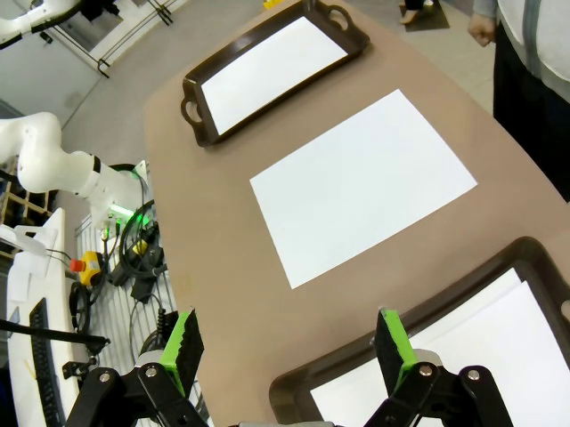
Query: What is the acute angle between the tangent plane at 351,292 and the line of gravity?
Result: around 90 degrees
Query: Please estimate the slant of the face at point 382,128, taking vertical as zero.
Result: around 90 degrees
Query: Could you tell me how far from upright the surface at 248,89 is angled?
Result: around 90 degrees
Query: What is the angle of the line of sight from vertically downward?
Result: around 34 degrees
